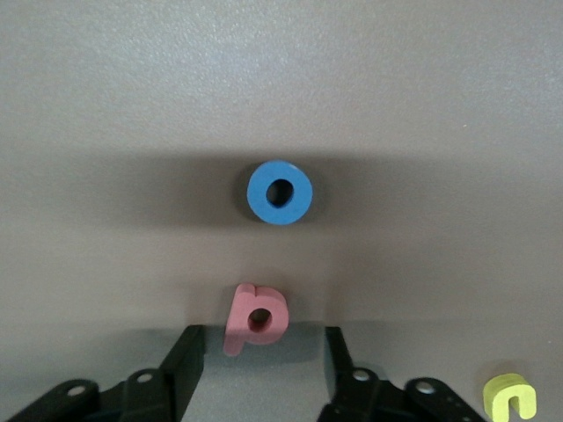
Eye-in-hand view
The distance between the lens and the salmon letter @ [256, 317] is 6.1 inches.
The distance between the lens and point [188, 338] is 5.7 inches.
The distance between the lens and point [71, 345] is 5.9 inches.
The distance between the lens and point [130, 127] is 5.0 inches.
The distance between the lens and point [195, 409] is 6.5 inches.
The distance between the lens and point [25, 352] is 5.9 inches.
